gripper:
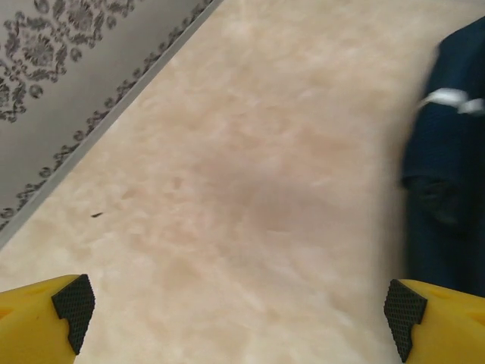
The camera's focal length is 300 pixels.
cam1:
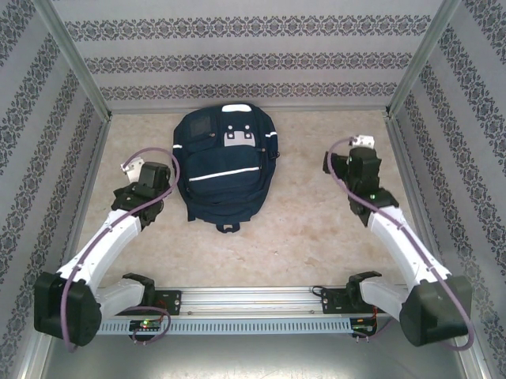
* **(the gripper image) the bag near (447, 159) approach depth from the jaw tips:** 14.2 centimeters.
